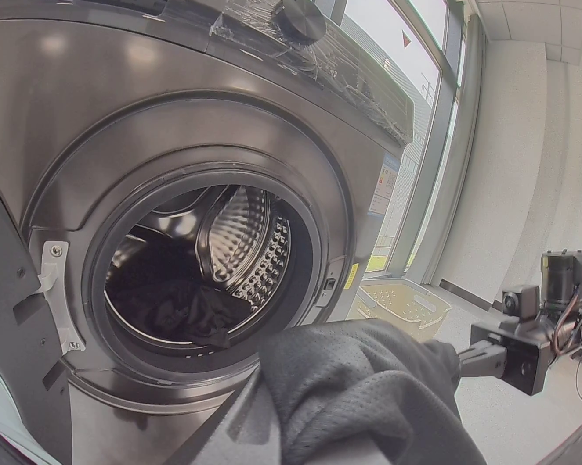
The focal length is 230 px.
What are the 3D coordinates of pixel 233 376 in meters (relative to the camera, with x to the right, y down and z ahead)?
(-0.094, 0.241, 0.333)

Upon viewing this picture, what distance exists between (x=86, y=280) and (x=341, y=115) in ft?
1.127

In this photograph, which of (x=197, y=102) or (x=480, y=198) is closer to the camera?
(x=197, y=102)

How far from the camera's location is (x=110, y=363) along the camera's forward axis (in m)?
0.202

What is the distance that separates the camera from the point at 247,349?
36.2 centimetres

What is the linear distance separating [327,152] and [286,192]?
79 millimetres

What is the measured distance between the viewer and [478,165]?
177.4 centimetres

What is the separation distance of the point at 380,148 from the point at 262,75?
22.7cm

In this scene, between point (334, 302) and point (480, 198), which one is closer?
point (334, 302)

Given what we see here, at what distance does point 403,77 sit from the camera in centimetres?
130.8

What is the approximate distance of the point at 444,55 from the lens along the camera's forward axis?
4.879 ft

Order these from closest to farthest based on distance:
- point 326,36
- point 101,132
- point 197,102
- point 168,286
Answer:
point 101,132 → point 197,102 → point 326,36 → point 168,286

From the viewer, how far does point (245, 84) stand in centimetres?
19.3

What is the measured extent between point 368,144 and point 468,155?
2.179 m

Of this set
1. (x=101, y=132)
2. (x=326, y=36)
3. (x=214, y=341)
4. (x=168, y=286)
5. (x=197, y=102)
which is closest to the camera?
(x=101, y=132)

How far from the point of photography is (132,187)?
0.572 ft

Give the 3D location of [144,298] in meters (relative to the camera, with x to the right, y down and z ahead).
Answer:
(-0.302, 0.136, 0.409)

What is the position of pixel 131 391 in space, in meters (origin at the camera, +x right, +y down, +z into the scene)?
(-0.216, 0.218, 0.227)

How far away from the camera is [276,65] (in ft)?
0.657

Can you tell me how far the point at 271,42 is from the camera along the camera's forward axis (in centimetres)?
18.4

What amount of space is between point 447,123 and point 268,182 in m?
2.230

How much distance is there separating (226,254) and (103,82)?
0.506m
